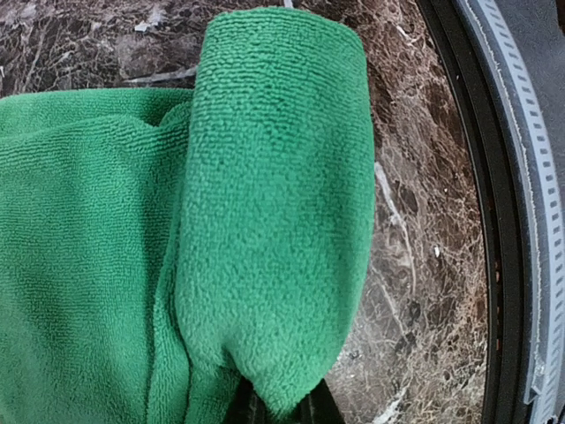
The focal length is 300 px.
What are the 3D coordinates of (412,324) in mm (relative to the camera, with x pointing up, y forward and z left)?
(-56, 134, -69)

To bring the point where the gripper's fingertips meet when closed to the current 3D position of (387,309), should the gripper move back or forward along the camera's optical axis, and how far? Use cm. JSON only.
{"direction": "forward", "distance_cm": 3.9}

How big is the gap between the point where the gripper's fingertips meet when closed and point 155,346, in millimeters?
45

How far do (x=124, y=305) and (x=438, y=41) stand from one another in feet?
0.753

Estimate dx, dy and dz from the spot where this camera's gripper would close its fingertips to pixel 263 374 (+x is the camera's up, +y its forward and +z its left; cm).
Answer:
(1.3, -2.2, 0.5)

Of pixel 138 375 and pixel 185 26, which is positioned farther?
pixel 185 26

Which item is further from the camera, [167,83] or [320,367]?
[167,83]

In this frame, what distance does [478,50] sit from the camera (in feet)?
0.561

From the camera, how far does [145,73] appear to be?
4.53 inches

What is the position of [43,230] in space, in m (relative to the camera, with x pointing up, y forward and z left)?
(-0.006, 0.087, 0.084)

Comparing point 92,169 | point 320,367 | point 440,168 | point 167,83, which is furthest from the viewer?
point 440,168

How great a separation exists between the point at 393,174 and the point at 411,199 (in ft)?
0.052

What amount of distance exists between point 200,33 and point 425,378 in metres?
0.211

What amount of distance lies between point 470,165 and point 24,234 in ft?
0.733

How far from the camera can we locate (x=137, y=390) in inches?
3.60

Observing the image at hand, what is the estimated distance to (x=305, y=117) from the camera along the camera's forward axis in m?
0.073

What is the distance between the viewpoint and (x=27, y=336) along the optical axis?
0.259 ft

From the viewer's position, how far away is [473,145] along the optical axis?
0.156 meters

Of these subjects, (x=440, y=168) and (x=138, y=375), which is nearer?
(x=138, y=375)

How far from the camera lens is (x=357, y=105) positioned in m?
0.081

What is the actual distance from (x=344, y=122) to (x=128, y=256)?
0.083m

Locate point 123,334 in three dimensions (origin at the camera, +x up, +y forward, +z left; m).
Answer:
(-0.043, 0.093, 0.054)

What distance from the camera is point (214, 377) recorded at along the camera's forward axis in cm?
8.7

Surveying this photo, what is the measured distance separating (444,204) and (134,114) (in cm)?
15.5

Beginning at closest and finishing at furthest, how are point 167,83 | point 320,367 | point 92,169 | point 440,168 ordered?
1. point 320,367
2. point 92,169
3. point 167,83
4. point 440,168

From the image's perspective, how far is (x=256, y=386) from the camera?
7.0 cm

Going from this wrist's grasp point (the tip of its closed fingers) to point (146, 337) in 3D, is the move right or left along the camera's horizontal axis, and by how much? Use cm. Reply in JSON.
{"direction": "left", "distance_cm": 4.9}
